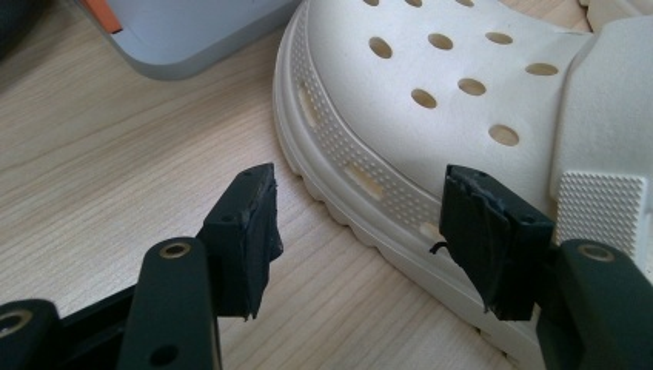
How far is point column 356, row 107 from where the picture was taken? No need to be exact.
I'd say 12 centimeters.

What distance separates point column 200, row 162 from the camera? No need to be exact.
About 16 centimeters from the camera.

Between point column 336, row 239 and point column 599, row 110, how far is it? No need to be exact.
11 centimeters or so.

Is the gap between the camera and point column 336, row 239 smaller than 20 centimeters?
yes

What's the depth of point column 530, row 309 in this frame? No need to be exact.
Close to 7 centimeters.

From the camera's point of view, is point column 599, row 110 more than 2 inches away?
yes

